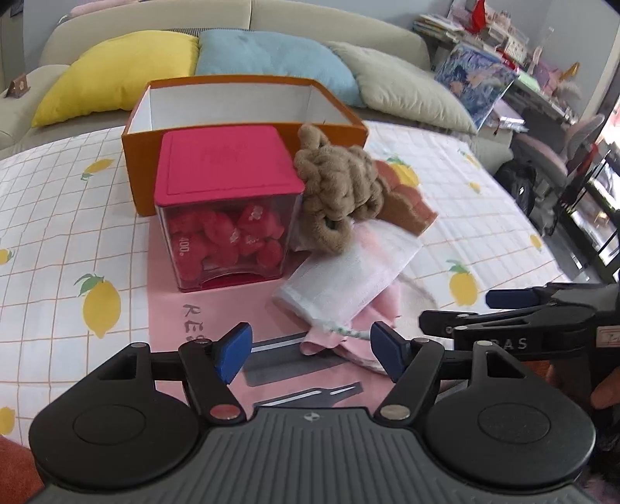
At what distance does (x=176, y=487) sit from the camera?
3.5 centimetres

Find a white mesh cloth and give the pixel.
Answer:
(349, 271)

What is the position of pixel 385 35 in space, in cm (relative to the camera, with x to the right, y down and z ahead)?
(37.5, -112.9, 109.7)

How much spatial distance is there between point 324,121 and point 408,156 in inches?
9.03

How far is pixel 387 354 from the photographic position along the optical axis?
11.4 cm

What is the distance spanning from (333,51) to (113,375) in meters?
0.974

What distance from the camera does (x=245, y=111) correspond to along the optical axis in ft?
1.507

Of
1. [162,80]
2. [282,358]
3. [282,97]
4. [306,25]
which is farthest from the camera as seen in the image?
[306,25]

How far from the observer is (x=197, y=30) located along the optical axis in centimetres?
70.2

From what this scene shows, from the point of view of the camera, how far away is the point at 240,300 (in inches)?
11.09

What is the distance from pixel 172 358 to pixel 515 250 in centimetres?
57.5

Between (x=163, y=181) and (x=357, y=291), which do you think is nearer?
(x=163, y=181)

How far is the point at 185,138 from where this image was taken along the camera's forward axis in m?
0.241

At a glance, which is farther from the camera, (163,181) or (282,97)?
(282,97)

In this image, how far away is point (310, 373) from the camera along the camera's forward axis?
0.814 feet

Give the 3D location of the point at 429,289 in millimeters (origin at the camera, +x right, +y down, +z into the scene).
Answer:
(150, 38, 344)

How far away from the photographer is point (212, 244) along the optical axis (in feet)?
0.790

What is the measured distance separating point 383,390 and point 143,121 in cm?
45.4
